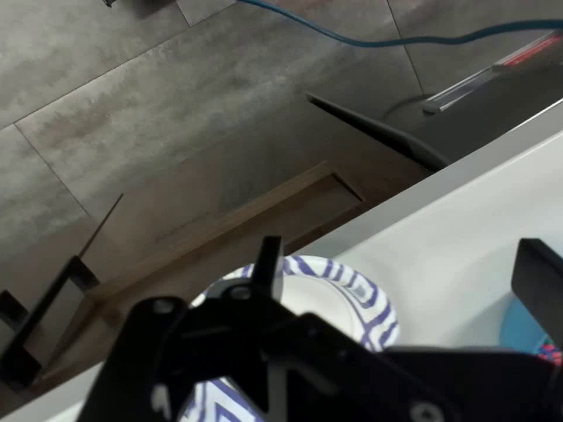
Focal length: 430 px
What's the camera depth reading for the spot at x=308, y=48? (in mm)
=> 1066
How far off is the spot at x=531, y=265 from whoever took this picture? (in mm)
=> 140
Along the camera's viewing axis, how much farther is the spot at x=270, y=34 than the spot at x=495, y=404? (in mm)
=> 967
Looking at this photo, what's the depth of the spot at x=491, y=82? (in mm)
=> 418
